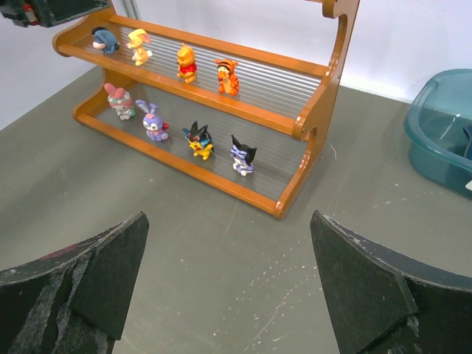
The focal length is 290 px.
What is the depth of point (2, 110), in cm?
64.9
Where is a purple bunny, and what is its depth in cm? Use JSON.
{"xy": [156, 128], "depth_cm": 52.9}
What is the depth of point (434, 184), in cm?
47.4
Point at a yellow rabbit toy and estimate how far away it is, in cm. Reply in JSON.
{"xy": [138, 36], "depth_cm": 44.9}
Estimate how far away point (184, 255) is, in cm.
43.0
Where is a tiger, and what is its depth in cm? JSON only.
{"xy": [228, 80], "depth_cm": 39.1}
